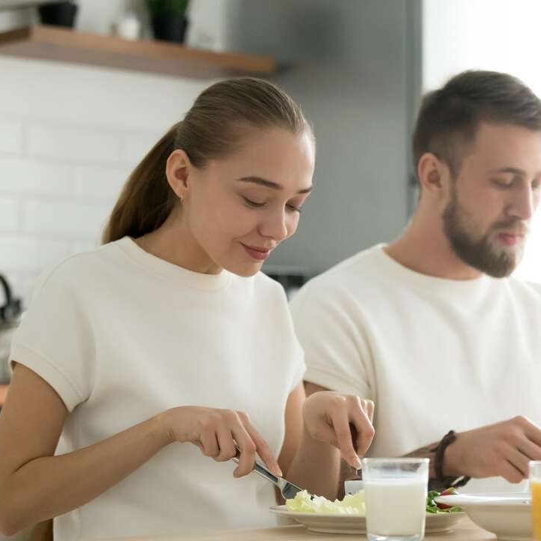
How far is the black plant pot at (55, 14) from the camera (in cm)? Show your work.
Opposite edges: (36, 12), (78, 12)
True size ≈ 12.9 cm
Size in pixels = 78 - 36 = 42 px
Focal length ≈ 1220 px
Distance = focal length * true size / size in pixels = 1220 * 12.9 / 42 = 374.7 cm
